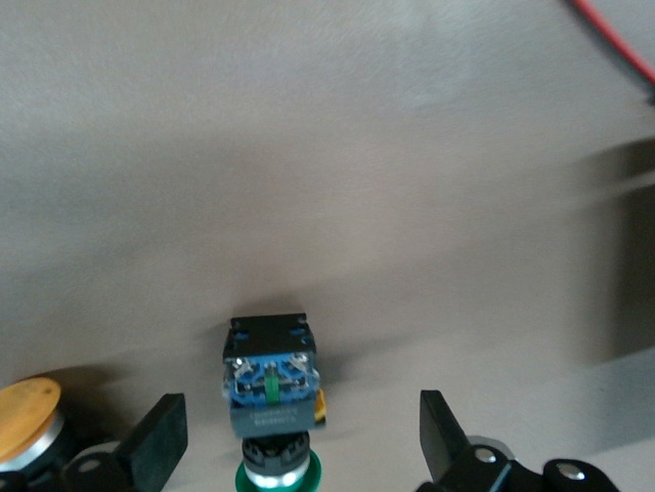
Question: Is the yellow-capped button at (29,418) right of the gripper or left of it?
Answer: left

Question: Operator check: the green-capped button at (270,400) left or right of TCP?
Answer: left

